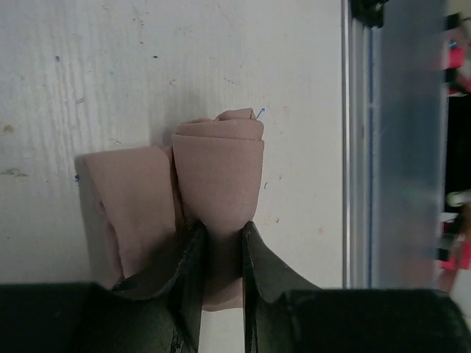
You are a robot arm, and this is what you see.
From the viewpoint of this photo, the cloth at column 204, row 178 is 5 in away.
